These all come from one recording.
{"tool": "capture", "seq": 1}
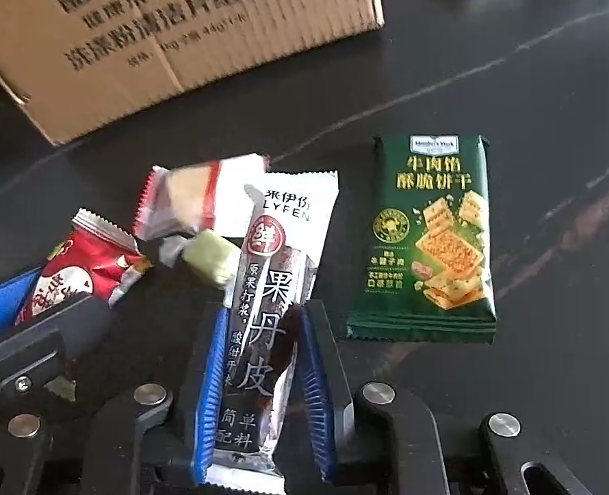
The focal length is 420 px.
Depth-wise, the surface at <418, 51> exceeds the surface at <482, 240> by 0.07 m.
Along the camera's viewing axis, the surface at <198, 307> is 0.17 m out.
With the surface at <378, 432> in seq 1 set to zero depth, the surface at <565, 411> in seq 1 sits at 0.04 m.
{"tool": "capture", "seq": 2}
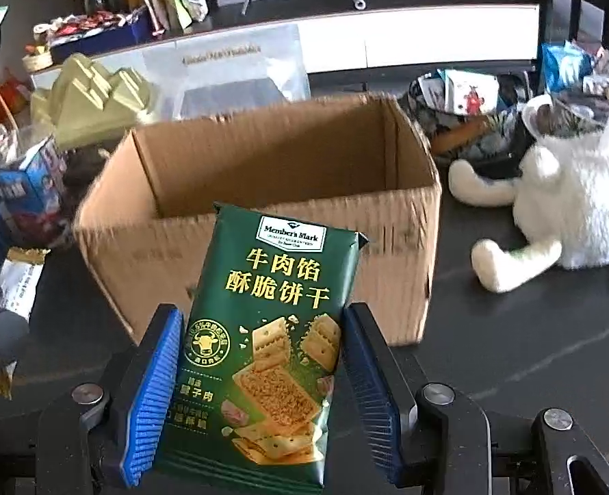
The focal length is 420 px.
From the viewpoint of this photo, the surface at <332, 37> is 1.27 m away.
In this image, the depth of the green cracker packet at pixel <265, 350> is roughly 0.11 m.
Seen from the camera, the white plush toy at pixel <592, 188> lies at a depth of 0.31 m.
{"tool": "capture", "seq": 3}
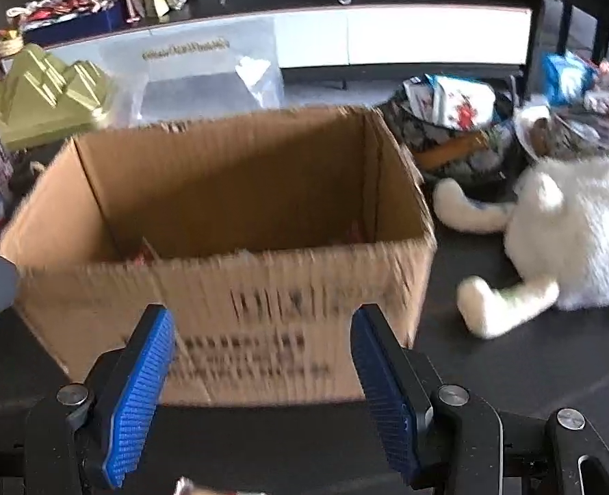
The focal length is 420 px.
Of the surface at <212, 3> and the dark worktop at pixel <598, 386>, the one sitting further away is the surface at <212, 3>.
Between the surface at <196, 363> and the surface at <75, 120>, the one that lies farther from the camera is the surface at <75, 120>.
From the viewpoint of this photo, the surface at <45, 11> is 1.12 m away.
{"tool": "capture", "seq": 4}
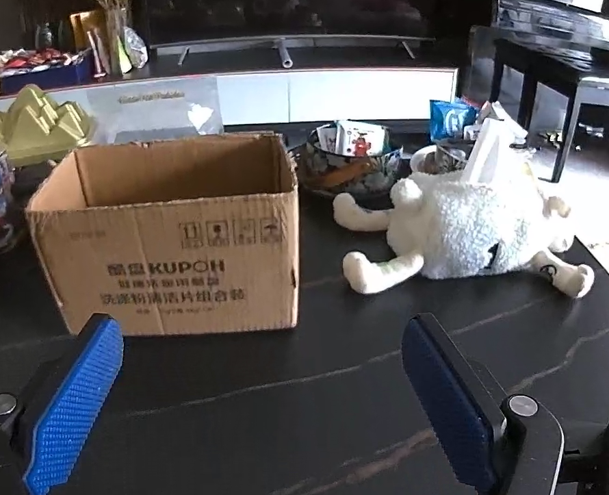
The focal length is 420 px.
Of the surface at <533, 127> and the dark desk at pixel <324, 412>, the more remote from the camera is the surface at <533, 127>.
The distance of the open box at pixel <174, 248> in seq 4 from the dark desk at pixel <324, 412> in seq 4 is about 0.19 m.
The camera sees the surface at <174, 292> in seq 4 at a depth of 0.36 m.
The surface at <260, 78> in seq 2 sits 0.49 m from the camera.
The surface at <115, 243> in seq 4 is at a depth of 0.32 m.
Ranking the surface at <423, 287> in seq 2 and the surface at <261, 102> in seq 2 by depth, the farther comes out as the surface at <261, 102> in seq 2.
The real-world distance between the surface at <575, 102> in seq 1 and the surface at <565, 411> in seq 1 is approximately 0.15 m.
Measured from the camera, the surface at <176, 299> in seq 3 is 0.20 m away.
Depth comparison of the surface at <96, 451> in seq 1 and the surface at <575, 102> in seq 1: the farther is the surface at <575, 102> in seq 1.
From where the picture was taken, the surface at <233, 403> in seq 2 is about 0.11 m away.
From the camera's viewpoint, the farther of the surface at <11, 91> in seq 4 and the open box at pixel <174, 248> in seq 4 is the surface at <11, 91> in seq 4.
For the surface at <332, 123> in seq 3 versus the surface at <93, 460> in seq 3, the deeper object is the surface at <332, 123> in seq 3.
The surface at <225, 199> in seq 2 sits 0.40 m from the camera.
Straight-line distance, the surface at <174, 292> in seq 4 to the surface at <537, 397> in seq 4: 0.35 m.
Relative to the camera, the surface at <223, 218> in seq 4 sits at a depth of 0.32 m.
